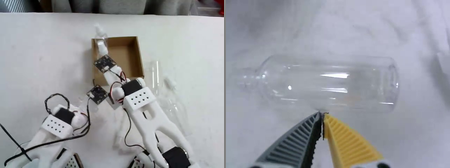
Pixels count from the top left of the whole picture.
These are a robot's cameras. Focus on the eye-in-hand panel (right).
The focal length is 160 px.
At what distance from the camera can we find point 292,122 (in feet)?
0.542

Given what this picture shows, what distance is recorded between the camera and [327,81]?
0.498ft

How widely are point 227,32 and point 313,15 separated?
8.1 cm

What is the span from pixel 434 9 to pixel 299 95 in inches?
5.54

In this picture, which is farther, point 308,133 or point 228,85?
point 228,85

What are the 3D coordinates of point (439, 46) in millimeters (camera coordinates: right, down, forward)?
(86, -32, 136)

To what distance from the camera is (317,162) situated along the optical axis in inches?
6.60

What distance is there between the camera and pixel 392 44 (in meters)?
0.139

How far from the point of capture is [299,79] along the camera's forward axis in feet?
0.504

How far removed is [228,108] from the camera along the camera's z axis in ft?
0.536

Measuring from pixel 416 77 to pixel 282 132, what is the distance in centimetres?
14.6

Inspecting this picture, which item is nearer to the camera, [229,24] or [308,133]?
[308,133]

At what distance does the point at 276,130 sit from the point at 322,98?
63mm

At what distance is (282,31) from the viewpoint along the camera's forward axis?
0.473 ft

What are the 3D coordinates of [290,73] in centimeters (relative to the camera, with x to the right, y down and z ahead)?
(-4.7, -1.0, 15.3)

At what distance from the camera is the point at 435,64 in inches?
5.54

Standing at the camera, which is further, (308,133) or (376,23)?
(376,23)
